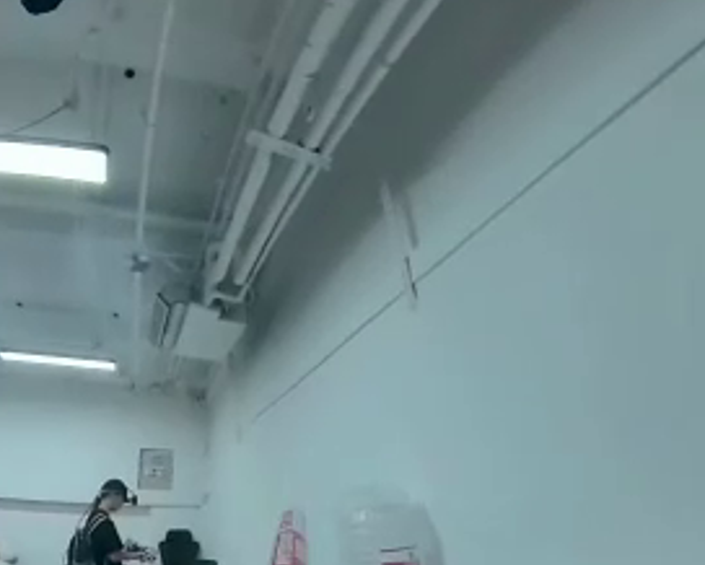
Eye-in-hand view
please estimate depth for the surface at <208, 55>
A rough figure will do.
Approx. 205 centimeters

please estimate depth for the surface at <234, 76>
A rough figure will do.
Approx. 217 centimeters

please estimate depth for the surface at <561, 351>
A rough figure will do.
Approx. 96 centimeters

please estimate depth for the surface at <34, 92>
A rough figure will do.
Approx. 194 centimeters

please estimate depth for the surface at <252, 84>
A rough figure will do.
Approx. 221 centimeters

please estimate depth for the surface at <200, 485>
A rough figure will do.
Approx. 434 centimeters

